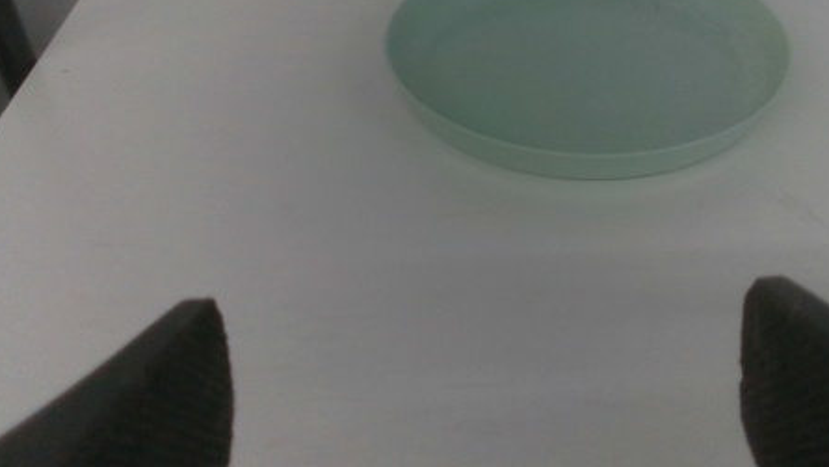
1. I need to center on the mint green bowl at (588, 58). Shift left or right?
right
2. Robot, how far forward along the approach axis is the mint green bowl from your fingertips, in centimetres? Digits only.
29.8
